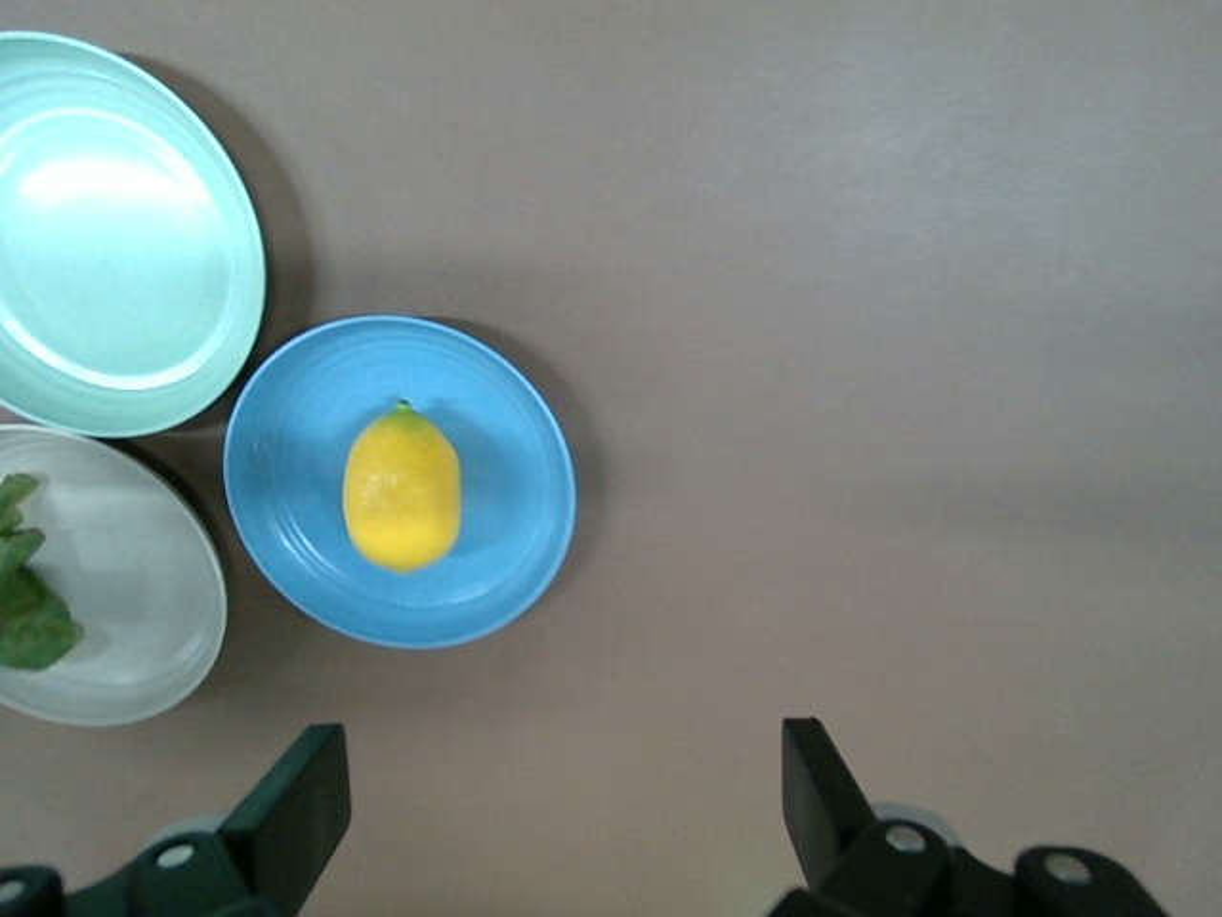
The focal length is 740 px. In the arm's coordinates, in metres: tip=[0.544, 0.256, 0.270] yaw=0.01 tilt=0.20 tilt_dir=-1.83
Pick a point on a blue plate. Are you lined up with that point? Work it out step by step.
Blue plate: pixel (337, 377)
Where the gripper would land: (616, 424)
Error right in the image ~ -0.153 m
Error up in the image ~ 0.031 m
Image right, in the arm's axes = (cos(yaw), sin(yaw)) = (cos(0.01), sin(0.01)) = (1.000, 0.010)
Image up, in the arm's axes = (-sin(yaw), cos(yaw)) = (-0.010, 1.000)
Move = error right * image right + error up * image up = -0.153 * (1.000, 0.010) + 0.031 * (-0.010, 1.000) = (-0.153, 0.029) m
Goal = tip + move = (0.544, 0.256) + (-0.153, 0.029) = (0.391, 0.285) m
Distance to move = sqrt((-0.153)**2 + 0.029**2) = 0.156 m
Lined up (within 0.02 m)? 0.156 >= 0.02, so no
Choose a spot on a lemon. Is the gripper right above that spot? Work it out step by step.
Lemon: pixel (401, 472)
Where the gripper would land: (616, 424)
Error right in the image ~ -0.104 m
Error up in the image ~ -0.009 m
Image right, in the arm's axes = (cos(yaw), sin(yaw)) = (cos(0.01), sin(0.01)) = (1.000, 0.010)
Image up, in the arm's axes = (-sin(yaw), cos(yaw)) = (-0.010, 1.000)
Move = error right * image right + error up * image up = -0.104 * (1.000, 0.010) + (-0.009) * (-0.010, 1.000) = (-0.104, -0.010) m
Goal = tip + move = (0.544, 0.256) + (-0.104, -0.010) = (0.440, 0.246) m
Distance to move = sqrt((-0.104)**2 + (-0.010)**2) = 0.104 m
Lined up (within 0.02 m)? 0.104 >= 0.02, so no
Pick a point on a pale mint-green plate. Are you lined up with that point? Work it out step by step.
Pale mint-green plate: pixel (134, 272)
Where the gripper would land: (616, 424)
Error right in the image ~ -0.258 m
Error up in the image ~ 0.088 m
Image right, in the arm's axes = (cos(yaw), sin(yaw)) = (cos(0.01), sin(0.01)) = (1.000, 0.010)
Image up, in the arm's axes = (-sin(yaw), cos(yaw)) = (-0.010, 1.000)
Move = error right * image right + error up * image up = -0.258 * (1.000, 0.010) + 0.088 * (-0.010, 1.000) = (-0.259, 0.085) m
Goal = tip + move = (0.544, 0.256) + (-0.259, 0.085) = (0.285, 0.341) m
Distance to move = sqrt((-0.259)**2 + 0.085**2) = 0.273 m
Lined up (within 0.02 m)? 0.273 >= 0.02, so no
